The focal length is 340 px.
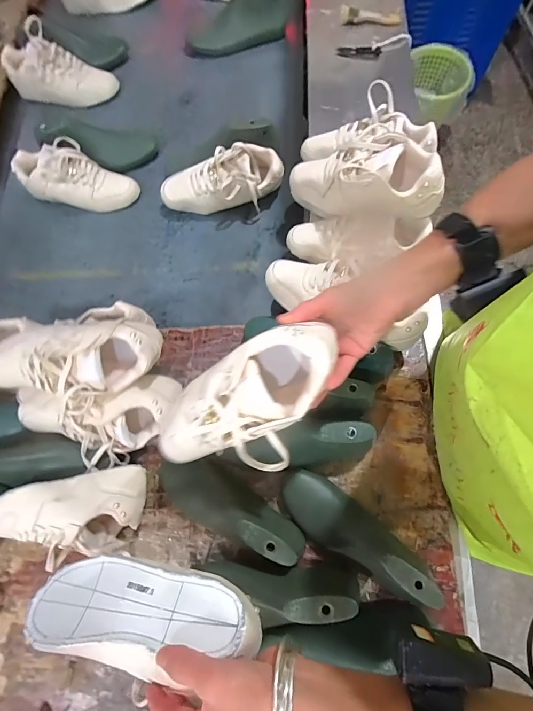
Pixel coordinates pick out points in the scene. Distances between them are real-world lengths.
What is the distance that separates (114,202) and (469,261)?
0.721 m

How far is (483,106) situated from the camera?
5.030 feet

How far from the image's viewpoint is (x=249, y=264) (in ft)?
2.335

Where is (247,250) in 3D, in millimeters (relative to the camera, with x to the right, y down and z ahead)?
(-39, -219, 723)

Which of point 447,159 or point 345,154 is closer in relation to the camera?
point 345,154

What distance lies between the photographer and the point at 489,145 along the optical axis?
1497 millimetres

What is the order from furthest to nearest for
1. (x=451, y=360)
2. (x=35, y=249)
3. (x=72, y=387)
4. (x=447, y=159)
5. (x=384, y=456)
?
(x=447, y=159) → (x=35, y=249) → (x=384, y=456) → (x=72, y=387) → (x=451, y=360)

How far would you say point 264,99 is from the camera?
2.962ft

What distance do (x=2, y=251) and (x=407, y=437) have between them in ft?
2.964

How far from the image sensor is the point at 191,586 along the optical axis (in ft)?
1.086

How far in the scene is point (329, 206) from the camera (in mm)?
596

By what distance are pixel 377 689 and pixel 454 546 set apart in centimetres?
31.5

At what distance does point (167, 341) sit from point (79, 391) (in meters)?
0.186

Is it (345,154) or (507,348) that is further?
(345,154)

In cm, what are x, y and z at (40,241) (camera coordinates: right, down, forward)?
(-49.4, -24.9, 76.8)

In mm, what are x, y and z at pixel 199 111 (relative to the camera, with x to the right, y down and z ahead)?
(-163, -597, 860)

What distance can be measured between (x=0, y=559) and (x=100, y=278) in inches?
20.84

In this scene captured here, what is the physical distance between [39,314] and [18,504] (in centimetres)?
38.4

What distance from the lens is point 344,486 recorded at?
0.537 m

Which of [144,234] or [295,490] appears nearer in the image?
[295,490]

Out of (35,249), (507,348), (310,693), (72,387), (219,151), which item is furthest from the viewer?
(35,249)

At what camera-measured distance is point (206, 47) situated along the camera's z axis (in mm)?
868

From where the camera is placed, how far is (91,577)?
36.8 centimetres
